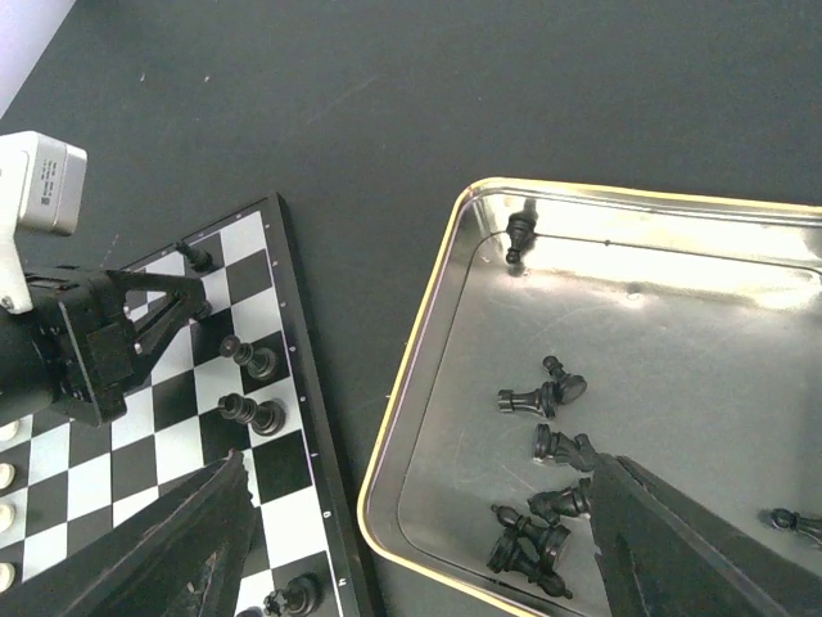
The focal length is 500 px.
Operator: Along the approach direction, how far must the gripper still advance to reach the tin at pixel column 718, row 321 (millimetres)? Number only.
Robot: 148
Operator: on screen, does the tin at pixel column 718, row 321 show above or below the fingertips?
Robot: above
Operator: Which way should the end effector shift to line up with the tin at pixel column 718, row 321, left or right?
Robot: right
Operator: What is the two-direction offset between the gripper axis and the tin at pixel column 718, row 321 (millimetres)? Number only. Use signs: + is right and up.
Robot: (148, -40)
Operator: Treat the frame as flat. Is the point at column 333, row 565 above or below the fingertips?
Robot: below
